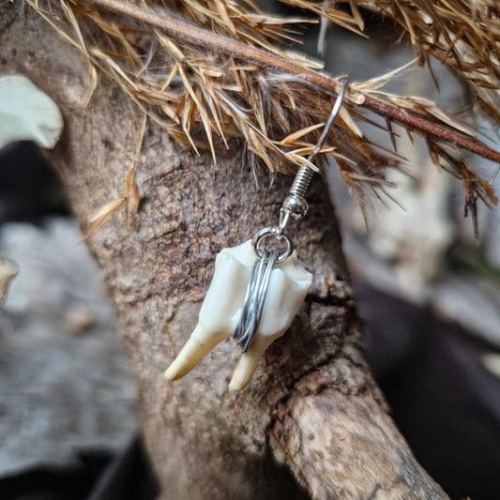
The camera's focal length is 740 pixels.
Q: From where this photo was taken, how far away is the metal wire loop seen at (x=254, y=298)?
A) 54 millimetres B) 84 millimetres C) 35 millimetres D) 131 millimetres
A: B) 84 millimetres
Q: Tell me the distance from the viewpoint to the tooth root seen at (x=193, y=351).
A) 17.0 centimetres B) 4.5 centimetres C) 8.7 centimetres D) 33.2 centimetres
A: C) 8.7 centimetres
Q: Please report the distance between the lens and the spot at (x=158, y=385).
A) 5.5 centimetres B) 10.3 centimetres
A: B) 10.3 centimetres
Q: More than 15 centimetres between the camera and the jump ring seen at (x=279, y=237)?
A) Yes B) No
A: B) No
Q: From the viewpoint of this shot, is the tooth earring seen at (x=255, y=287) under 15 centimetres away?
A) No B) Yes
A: B) Yes
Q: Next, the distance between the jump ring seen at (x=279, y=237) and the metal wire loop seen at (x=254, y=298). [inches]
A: 0.4 inches
